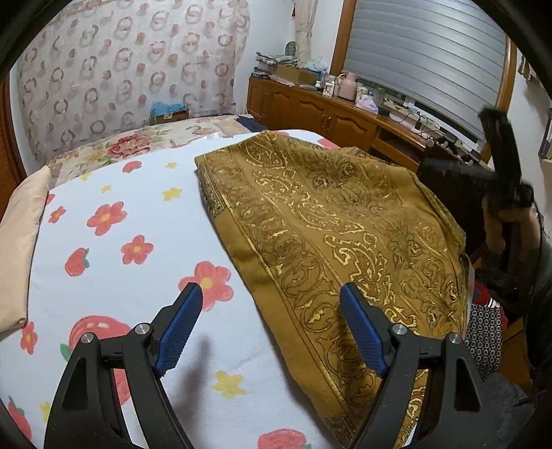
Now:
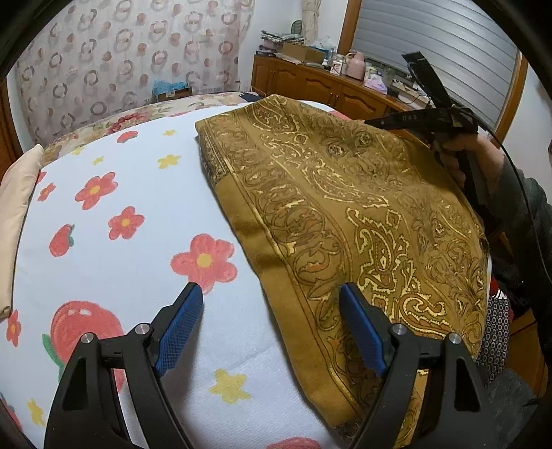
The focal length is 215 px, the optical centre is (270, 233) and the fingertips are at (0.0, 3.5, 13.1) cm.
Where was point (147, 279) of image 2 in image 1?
[159, 298]
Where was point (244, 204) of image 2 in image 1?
[239, 235]
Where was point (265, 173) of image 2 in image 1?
[257, 208]
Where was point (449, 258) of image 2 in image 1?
[423, 275]
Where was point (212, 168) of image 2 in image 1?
[212, 203]
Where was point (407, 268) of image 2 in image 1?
[386, 281]
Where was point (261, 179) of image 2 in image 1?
[253, 214]
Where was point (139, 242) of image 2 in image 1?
[150, 266]
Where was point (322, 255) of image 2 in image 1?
[302, 272]
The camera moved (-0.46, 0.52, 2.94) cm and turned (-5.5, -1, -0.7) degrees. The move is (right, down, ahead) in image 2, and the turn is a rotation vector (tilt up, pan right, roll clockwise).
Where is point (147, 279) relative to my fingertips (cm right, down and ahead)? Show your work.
Same point in image 1: (159, 298)
Lens distortion: significant, but it mostly cancels in the depth
Corrected for the turn = (159, 298) rotated by (5.5, 1, 0.7) degrees = (166, 274)
Disparity in x = 166 − 147 = 19 px
Pixels from centre = 166 − 270 = -104 px
Depth = (focal length × move right − pixels from centre × move ahead) ÷ disparity = (215 × (-0.46) − (-104) × 2.94) ÷ 19 = (-98.9 − (-305.76)) ÷ 19 = 206.86 ÷ 19 = 10.9 cm
Right of the camera ≈ -7.2 cm
Down from the camera ≈ 2.7 cm
From the fingertips = (right, down, depth) − fingertips = (-7.2, 2.7, 10.9) − (0.0, 3.5, 13.1) = (-7.2, -0.8, -2.2) cm
Between the fingers? no
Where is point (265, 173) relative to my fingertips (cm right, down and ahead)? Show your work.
Same point in image 1: (257, 208)
Lens distortion: too large to triangulate
Depth ≈ 15.8 cm
Right of the camera = (x − centre x) × depth ÷ focal length = (265 − 270) × 15.8 ÷ 215 = -0.4 cm
Down from the camera = (y − centre y) × depth ÷ focal length = (173 − 233) × 15.8 ÷ 215 = -4.4 cm
From the fingertips = (right, down, depth) − fingertips = (-0.4, -4.4, 15.8) − (0.0, 3.5, 13.1) = (-0.4, -7.9, 2.7) cm
Between the fingers? no
